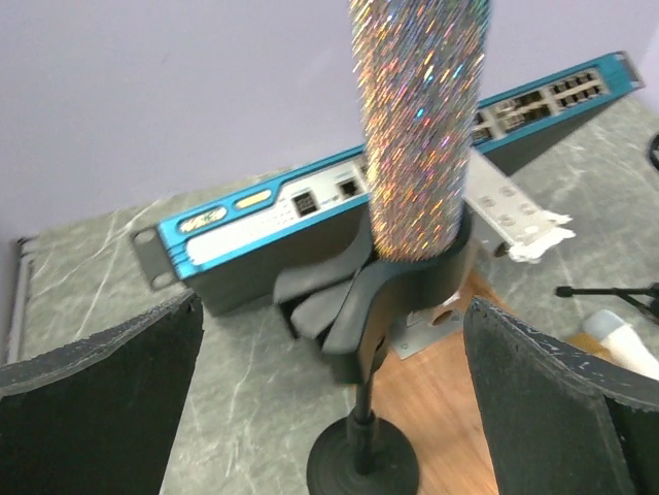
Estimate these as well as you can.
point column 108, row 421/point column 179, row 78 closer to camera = point column 108, row 421
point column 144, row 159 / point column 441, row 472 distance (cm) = 58.9
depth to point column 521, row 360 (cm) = 9.7
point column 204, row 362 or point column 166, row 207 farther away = point column 166, row 207
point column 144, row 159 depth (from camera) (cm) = 69.0
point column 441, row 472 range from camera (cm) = 43.3
